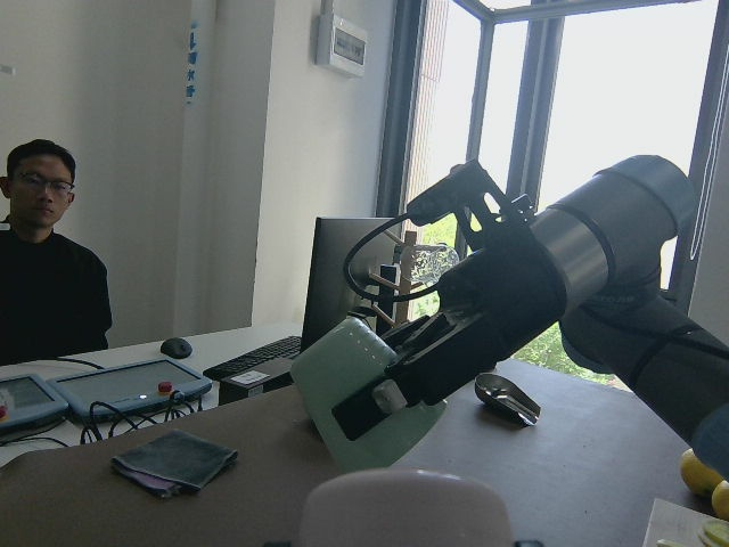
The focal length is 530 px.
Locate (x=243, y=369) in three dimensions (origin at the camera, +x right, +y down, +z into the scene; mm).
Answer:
(-317, 243, 1380)

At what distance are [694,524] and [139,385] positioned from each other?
108.6 centimetres

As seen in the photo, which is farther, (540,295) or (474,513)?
(540,295)

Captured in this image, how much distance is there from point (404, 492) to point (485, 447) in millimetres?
817

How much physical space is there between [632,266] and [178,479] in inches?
23.45

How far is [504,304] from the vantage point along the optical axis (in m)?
0.346

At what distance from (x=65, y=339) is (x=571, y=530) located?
1.595 metres

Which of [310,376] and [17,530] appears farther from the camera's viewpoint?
[17,530]

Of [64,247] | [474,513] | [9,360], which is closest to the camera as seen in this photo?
[474,513]

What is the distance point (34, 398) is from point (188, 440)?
0.510 meters

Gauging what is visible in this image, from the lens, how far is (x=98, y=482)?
66.9 cm

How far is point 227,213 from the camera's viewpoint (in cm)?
267.9

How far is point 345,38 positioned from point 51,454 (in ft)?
8.616

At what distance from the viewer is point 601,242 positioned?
368 millimetres

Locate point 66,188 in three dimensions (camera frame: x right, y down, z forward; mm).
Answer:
(-950, -280, 1684)

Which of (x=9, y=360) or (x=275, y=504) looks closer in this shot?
(x=275, y=504)

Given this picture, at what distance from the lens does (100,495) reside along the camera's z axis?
0.646 m

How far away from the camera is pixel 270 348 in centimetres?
162.9

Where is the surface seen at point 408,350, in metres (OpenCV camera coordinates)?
(0.028, 0.048, 0.347)

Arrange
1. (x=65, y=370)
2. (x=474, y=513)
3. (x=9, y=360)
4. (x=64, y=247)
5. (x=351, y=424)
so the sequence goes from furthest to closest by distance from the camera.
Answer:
(x=64, y=247) > (x=9, y=360) > (x=65, y=370) > (x=351, y=424) > (x=474, y=513)

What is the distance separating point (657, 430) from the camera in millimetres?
1028

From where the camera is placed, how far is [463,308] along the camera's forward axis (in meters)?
0.358

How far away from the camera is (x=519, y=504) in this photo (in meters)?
0.718
